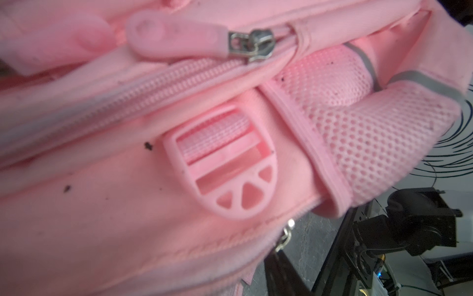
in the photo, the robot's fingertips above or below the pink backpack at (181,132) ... below
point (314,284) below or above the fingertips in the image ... below
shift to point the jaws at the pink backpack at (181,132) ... left 0.7 in; up 2.6 in
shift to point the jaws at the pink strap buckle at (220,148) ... left 0.2 in; up 2.4 in
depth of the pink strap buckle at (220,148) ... 2.3 in
